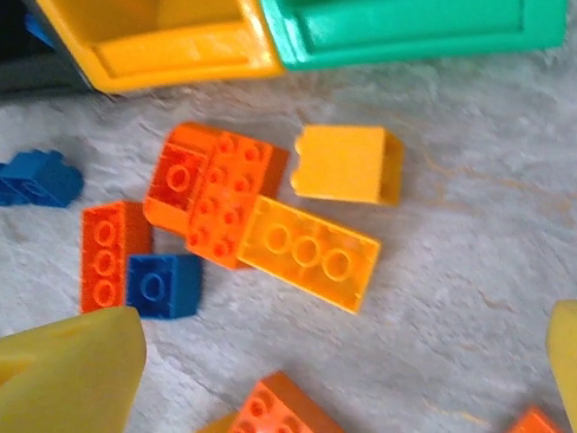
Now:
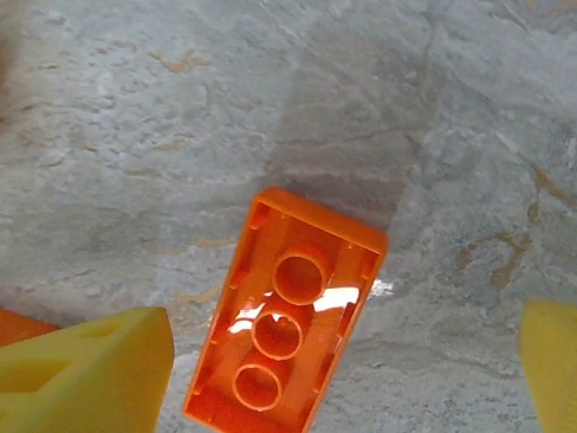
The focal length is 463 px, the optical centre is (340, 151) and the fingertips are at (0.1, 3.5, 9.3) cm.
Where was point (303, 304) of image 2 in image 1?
out of view
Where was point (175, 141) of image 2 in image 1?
[473, 346]
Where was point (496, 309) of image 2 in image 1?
out of view
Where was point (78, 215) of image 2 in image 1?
[386, 360]
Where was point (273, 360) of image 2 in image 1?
out of view
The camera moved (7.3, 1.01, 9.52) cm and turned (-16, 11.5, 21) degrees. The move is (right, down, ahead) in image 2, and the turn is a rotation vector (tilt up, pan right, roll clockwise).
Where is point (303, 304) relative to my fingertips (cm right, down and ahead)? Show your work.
Same point in image 1: out of view, so can't triangulate
Estimated depth ≈ 10.8 cm
Right of the camera = (x - centre x) × depth / focal length = (303 - 340) × 10.8 / 463 = -0.9 cm
Down from the camera = (y - centre y) × depth / focal length = (304 - 151) × 10.8 / 463 = 3.6 cm
From the fingertips = (right, down, depth) - fingertips = (-0.9, 3.6, 10.8) - (0.1, 3.5, 9.3) = (-1.0, 0.1, 1.5) cm
Is that point where the fingertips would close? maybe
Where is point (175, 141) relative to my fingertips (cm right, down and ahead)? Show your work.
Same point in image 1: (473, 346)
Lens distortion: small
Corrected for the turn = (473, 346) rotated by (16, -11.5, -21) degrees = (405, 166)
Parallax in x = 405 - 175 = 230 px
Pixels from centre = 405 - 340 = 65 px
Depth = (focal length × move right - pixels from centre × move ahead) / parallax = (463 × 7.3 - 65 × 9.52) / 230 = (3379.9 - 618.8) / 230 = 2761.1 / 230 = 12.0 cm
Right of the camera = (x - centre x) × depth / focal length = (175 - 340) × 12.0 / 463 = -4.3 cm
Down from the camera = (y - centre y) × depth / focal length = (141 - 151) × 12.0 / 463 = -0.3 cm
From the fingertips = (right, down, depth) - fingertips = (-4.3, -0.3, 12.0) - (0.1, 3.5, 9.3) = (-4.4, -3.8, 2.7) cm
Is that point where the fingertips would close? no
